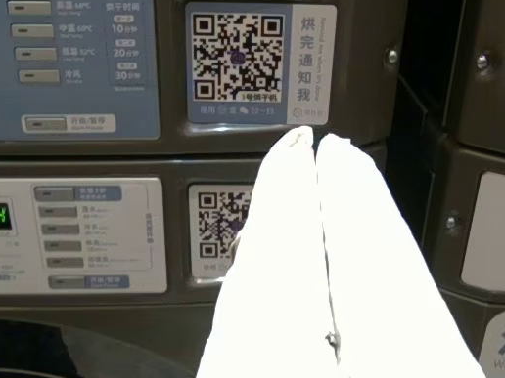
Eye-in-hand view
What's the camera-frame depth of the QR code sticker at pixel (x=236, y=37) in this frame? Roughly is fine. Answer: It's about 43 cm away.
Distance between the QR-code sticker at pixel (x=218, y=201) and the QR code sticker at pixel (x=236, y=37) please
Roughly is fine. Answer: Best guess: 13 cm.
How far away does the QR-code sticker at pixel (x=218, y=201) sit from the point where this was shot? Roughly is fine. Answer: About 49 cm.
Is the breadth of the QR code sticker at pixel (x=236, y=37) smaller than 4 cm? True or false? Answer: false
